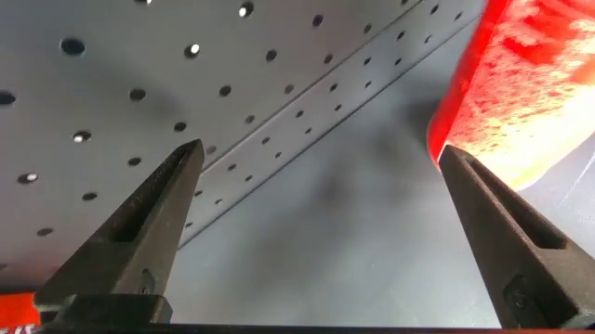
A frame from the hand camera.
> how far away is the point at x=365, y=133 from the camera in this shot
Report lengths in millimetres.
203 millimetres
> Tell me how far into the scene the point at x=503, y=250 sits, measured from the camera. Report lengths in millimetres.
87 millimetres
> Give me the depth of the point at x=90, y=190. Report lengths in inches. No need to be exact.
5 inches
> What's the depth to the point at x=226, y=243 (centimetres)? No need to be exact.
20 centimetres
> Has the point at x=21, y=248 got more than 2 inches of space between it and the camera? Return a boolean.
true
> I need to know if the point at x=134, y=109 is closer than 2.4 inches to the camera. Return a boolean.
false
